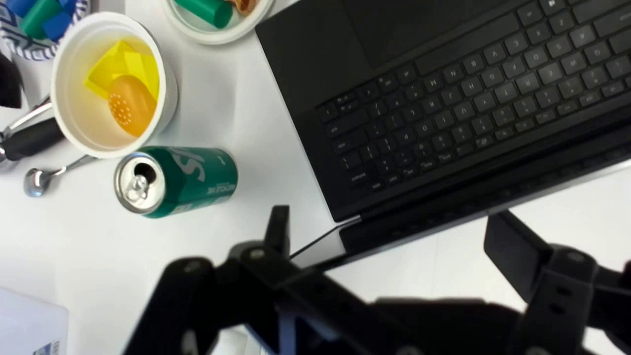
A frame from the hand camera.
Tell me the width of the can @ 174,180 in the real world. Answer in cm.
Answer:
approximately 6.0 cm
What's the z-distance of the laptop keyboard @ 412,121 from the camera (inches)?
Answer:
approximately 13.9 in
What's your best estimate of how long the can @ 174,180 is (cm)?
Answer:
approximately 12.4 cm
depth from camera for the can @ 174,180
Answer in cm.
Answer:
approximately 30.9 cm
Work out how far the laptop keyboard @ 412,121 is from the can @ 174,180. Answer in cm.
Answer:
approximately 22.7 cm
